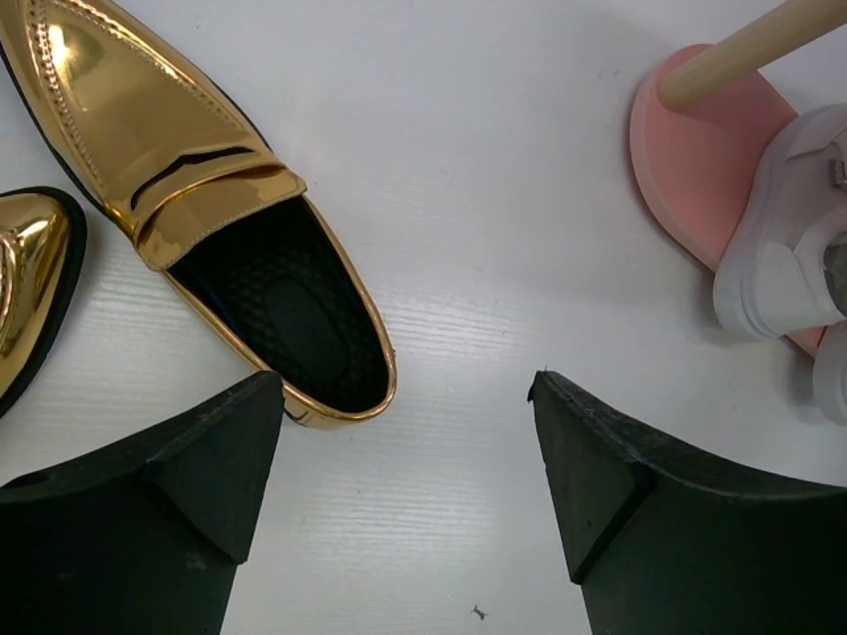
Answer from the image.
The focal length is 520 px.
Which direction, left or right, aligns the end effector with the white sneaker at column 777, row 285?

Should be right.

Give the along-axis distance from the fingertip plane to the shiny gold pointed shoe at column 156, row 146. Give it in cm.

13.7 centimeters in the pointing direction.

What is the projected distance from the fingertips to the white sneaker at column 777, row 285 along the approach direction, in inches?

7.0 inches forward.

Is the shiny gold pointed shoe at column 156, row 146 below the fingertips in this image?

No.

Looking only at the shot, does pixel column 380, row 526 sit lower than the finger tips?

Yes.

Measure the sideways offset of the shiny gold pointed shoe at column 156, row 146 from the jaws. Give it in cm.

From here, 12.2 centimeters left.

